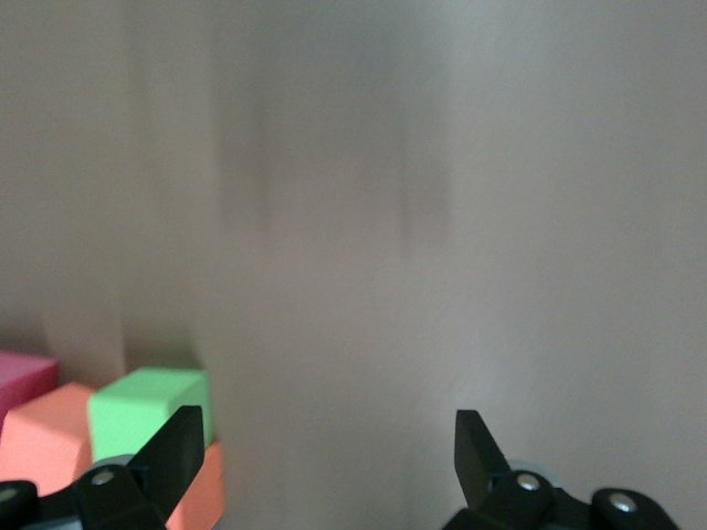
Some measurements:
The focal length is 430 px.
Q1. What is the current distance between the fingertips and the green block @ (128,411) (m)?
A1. about 0.194m

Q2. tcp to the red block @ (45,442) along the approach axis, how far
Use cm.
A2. about 13.4cm

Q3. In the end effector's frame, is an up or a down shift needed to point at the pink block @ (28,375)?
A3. down

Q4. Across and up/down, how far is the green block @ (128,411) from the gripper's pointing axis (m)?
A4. 0.145m to the left / 0.045m down

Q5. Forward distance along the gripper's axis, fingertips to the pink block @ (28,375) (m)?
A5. about 0.172m

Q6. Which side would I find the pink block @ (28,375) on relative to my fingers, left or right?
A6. left

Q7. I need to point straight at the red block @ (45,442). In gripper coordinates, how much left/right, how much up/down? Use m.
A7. 0.213m to the left / 0.074m down

